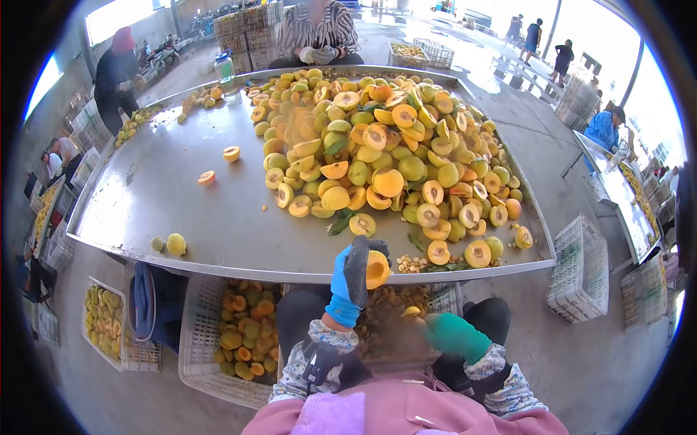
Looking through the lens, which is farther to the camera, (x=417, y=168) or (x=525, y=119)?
(x=525, y=119)

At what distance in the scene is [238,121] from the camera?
2.658 ft

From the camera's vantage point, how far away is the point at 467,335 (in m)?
0.318

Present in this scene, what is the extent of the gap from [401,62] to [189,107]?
1741mm

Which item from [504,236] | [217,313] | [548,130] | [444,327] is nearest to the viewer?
[444,327]

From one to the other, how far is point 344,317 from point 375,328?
1.497 feet

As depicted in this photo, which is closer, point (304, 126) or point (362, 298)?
point (362, 298)

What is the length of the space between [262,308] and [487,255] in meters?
0.748

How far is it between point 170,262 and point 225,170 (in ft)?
1.183

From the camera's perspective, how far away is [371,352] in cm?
66.7

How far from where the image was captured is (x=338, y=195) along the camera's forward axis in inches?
20.85

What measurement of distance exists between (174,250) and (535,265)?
0.972m

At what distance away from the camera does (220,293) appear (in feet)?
2.312

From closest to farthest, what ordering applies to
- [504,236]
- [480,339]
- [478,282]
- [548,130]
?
[480,339] < [504,236] < [478,282] < [548,130]

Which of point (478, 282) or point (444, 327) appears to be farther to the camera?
point (478, 282)

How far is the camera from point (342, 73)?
1.009m

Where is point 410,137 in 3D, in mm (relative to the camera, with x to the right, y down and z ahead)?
(142, -202, 521)

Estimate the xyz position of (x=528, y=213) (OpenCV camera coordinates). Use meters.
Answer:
(0.583, -0.016, 0.580)

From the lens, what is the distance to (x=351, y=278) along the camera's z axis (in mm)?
321

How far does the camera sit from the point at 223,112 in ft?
2.848

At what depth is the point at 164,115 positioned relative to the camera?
0.904 meters

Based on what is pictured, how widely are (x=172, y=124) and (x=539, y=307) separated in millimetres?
2195

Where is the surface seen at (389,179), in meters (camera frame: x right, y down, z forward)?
(0.083, -0.090, 0.507)
